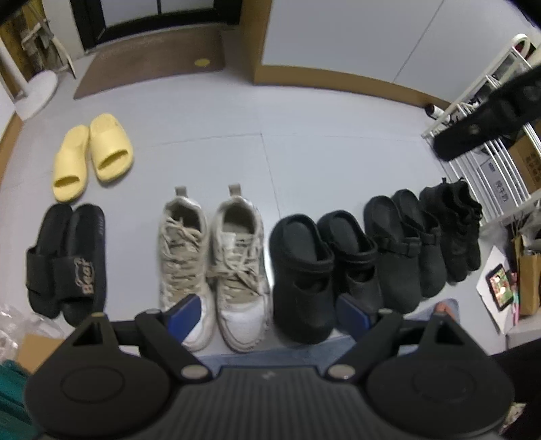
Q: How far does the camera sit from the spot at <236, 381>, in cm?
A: 6 cm
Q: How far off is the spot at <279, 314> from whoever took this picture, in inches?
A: 18 in
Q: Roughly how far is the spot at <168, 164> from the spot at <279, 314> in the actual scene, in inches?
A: 17 in
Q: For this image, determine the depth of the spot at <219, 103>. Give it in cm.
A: 64 cm
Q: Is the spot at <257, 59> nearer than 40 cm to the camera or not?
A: No
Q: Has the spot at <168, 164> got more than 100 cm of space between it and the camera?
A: No
